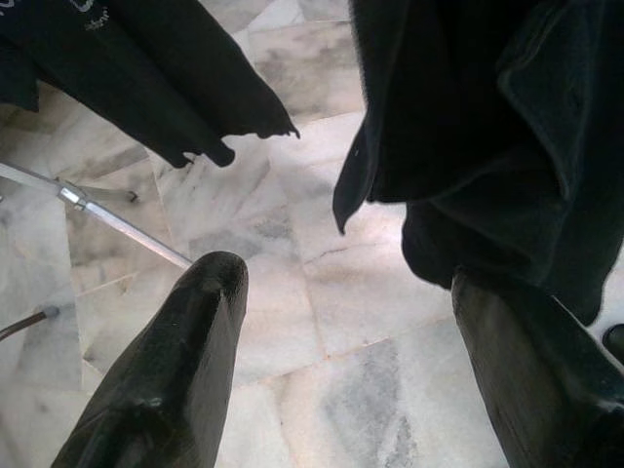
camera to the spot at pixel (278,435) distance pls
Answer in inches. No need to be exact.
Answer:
roughly 29 inches
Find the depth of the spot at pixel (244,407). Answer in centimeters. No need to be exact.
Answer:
roughly 76 centimeters
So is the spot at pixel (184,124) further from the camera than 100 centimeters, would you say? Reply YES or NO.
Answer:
NO
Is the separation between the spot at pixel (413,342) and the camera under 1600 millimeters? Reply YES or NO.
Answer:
YES
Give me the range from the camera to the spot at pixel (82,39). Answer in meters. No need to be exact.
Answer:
roughly 0.53 meters
